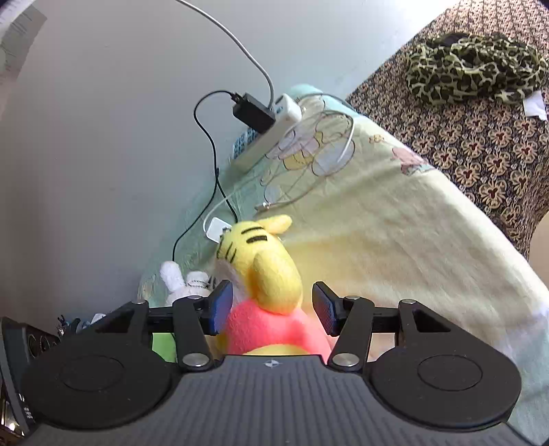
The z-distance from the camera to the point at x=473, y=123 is twenty-eight centimetres.
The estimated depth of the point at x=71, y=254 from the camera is sixty-seven centimetres.
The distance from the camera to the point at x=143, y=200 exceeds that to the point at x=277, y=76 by twelve centimetres.
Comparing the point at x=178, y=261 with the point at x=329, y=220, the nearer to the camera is the point at x=329, y=220.
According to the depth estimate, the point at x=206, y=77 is forty-eight centimetres from the camera.
